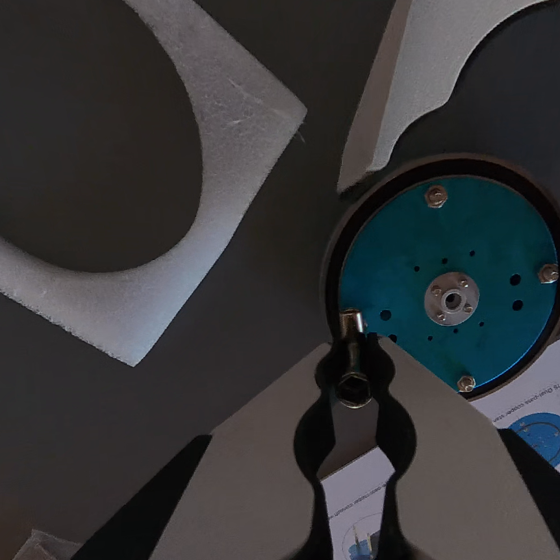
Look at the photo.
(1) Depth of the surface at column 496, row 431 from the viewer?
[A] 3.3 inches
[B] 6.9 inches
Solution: A
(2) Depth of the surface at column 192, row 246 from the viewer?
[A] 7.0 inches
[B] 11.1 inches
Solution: A
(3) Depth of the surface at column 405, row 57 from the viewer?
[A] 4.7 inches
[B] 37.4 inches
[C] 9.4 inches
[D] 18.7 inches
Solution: A
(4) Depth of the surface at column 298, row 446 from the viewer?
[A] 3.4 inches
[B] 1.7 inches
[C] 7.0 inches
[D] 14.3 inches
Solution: A
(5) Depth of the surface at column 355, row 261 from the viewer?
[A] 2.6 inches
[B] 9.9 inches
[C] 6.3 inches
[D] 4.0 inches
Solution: C
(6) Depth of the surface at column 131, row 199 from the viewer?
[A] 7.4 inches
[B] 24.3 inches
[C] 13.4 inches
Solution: A
